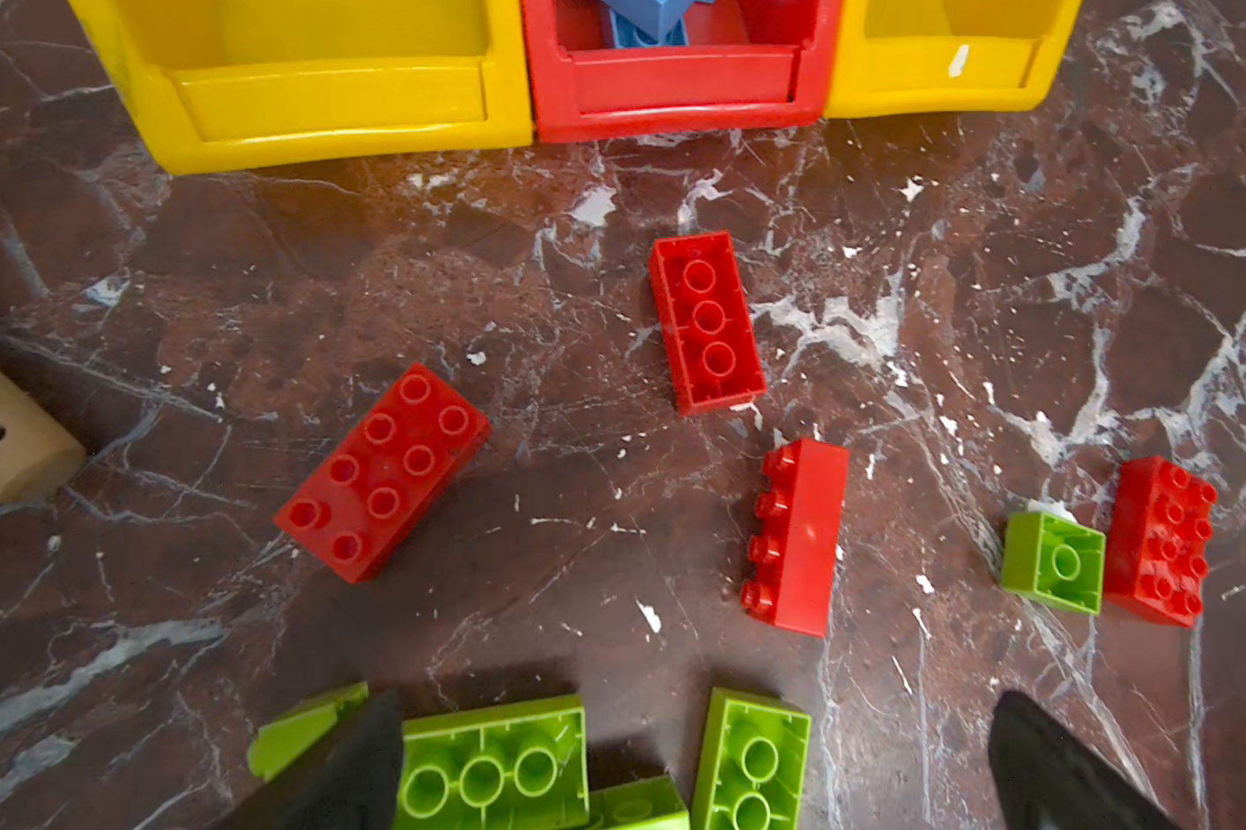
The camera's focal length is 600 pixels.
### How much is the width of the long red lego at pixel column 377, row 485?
About 1.3 inches, judging by the image.

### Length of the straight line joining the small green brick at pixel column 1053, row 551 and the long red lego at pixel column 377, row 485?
Best guess: 10.2 inches.

